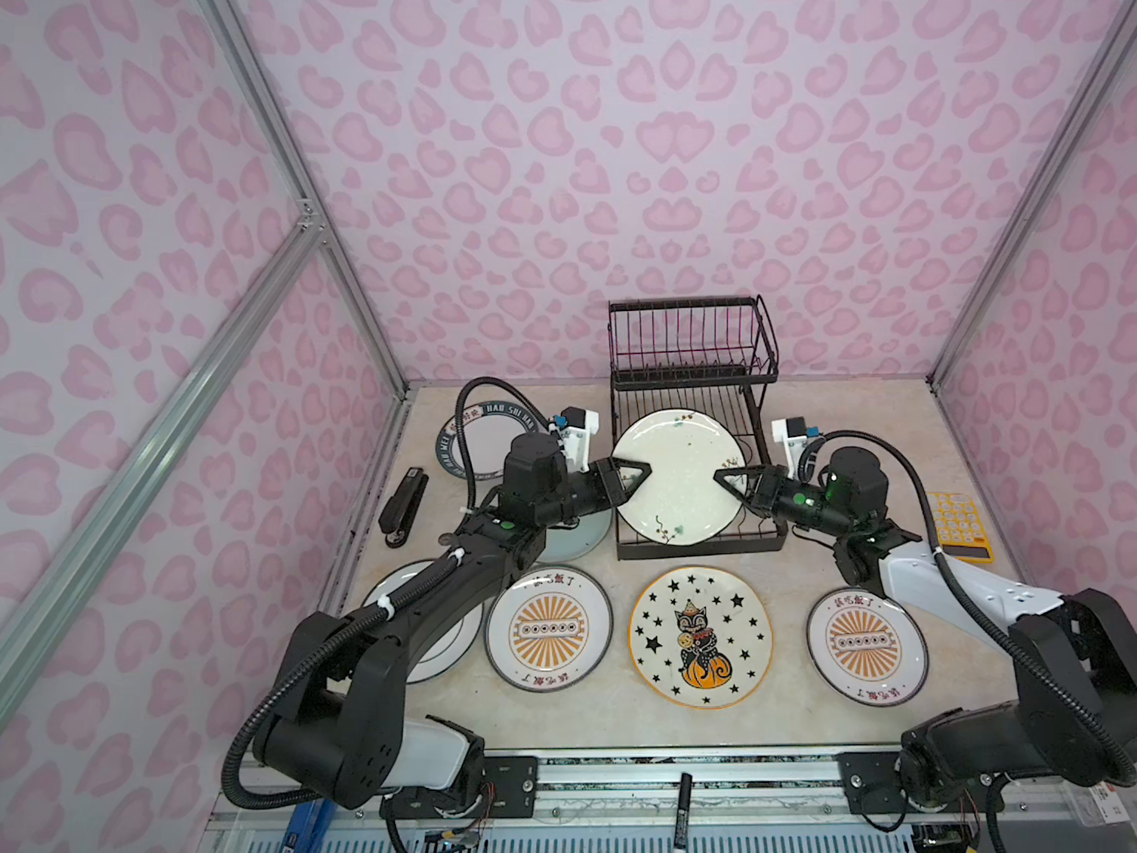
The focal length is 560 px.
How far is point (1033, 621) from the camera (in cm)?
46.2
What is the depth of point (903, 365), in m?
1.252
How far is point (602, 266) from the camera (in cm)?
105.8
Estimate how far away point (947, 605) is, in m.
0.558
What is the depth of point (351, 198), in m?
0.952
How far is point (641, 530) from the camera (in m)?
0.780
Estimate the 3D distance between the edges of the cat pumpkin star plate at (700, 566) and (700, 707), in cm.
21.1
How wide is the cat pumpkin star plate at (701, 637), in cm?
22.0
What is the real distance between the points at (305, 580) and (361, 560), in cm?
8.8
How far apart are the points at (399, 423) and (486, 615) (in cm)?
51.8
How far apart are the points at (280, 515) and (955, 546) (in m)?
1.113
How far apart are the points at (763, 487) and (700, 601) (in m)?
0.252
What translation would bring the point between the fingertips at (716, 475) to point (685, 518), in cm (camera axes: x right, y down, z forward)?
-4.6, 5.7, -2.5
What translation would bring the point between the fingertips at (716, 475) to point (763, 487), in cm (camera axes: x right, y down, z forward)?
5.7, 1.1, -5.3
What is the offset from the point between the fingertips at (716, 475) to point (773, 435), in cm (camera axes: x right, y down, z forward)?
7.7, -5.9, -2.6
